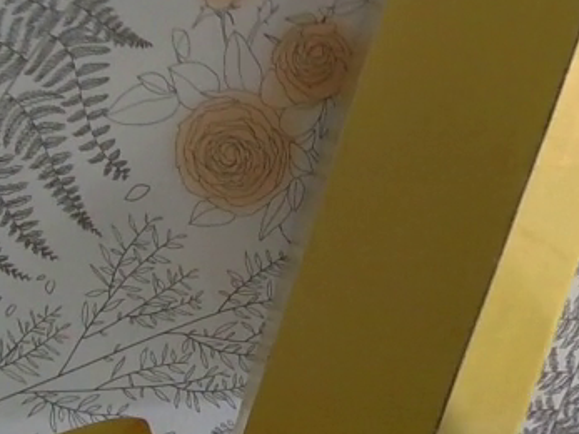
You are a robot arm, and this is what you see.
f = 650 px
Prompt: How far away from the viewer does the spot at x=539, y=59 sit? (Unit: metres) Return JSON.
Response: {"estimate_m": 0.072}

Prompt: How far away from the viewer does the spot at x=219, y=44 sit? (Unit: metres) Return JSON.
Response: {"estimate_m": 0.225}

Prompt: How far away from the viewer does the spot at x=95, y=161 sit? (Unit: metres) Return JSON.
Response: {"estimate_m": 0.236}

